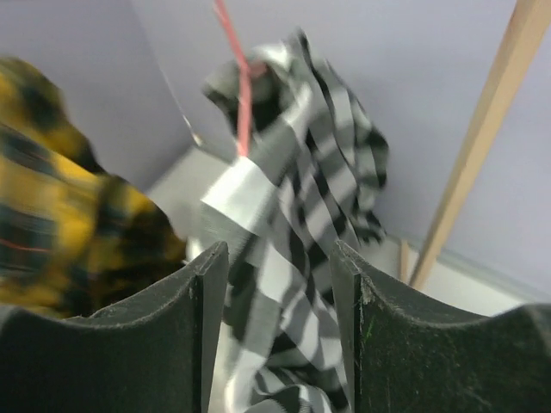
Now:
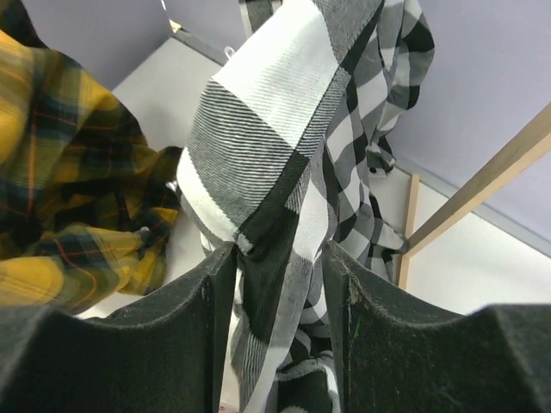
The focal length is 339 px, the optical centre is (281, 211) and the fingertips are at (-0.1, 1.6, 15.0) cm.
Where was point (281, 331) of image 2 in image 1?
[254, 342]
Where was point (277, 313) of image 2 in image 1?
[250, 330]
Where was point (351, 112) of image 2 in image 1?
[325, 198]
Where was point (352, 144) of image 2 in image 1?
[331, 222]
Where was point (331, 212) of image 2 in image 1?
[294, 270]
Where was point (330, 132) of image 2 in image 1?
[303, 216]
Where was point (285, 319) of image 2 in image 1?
[258, 336]
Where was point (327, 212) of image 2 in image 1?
[290, 270]
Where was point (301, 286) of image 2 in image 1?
[270, 317]
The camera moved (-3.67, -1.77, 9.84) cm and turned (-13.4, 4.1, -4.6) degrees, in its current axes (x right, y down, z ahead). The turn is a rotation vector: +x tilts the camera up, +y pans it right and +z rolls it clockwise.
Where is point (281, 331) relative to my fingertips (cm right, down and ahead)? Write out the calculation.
Match in image 1: (254, 342)
Lens distortion: small
Without the rotation = (254, 342) rotated by (13.4, -4.1, 4.6) degrees = (225, 254)
Disparity in y = 254 - 331 = -77 px
Pixels from centre = 254 - 211 = 43 px
Depth = (focal length × move down - pixels from centre × move ahead) / disparity = (339 × (-1.77) - 43 × 9.84) / (-77) = (-600.03 - 423.12) / (-77) = -1023.15 / (-77) = 13.3 cm
Right of the camera = (x - centre x) × depth / focal length = (281 - 281) × 13.3 / 339 = 0.0 cm
Down from the camera = (y - centre y) × depth / focal length = (331 - 211) × 13.3 / 339 = 4.7 cm
From the fingertips = (right, down, depth) - fingertips = (0.0, 4.7, 13.3) - (-0.1, 1.6, 15.0) = (0.1, 3.1, -1.7) cm
Between the fingers? maybe
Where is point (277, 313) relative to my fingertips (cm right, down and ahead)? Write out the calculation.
Match in image 1: (250, 330)
Lens distortion: small
Without the rotation = (250, 330) rotated by (13.4, -4.1, 4.6) degrees = (221, 243)
Disparity in y = 243 - 313 = -70 px
Pixels from centre = 243 - 211 = 32 px
Depth = (focal length × move down - pixels from centre × move ahead) / disparity = (339 × (-1.77) - 32 × 9.84) / (-70) = (-600.03 - 314.88) / (-70) = -914.91 / (-70) = 13.1 cm
Right of the camera = (x - centre x) × depth / focal length = (277 - 281) × 13.1 / 339 = -0.2 cm
Down from the camera = (y - centre y) × depth / focal length = (313 - 211) × 13.1 / 339 = 3.9 cm
From the fingertips = (right, down, depth) - fingertips = (-0.2, 3.9, 13.1) - (-0.1, 1.6, 15.0) = (-0.1, 2.3, -1.9) cm
Between the fingers? maybe
